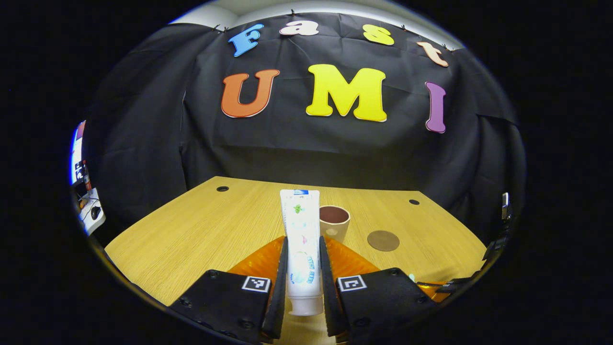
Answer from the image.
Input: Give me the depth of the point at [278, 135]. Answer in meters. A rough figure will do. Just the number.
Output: 0.62
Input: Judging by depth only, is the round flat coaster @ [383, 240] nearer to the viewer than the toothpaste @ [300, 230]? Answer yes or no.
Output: No
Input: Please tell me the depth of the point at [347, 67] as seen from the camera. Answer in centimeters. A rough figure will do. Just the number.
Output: 49
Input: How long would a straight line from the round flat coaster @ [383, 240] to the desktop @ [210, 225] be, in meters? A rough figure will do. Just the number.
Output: 0.42
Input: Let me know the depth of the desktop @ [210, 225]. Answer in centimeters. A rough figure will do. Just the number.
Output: 31
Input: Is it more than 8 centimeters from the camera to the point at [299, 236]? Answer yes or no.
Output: Yes
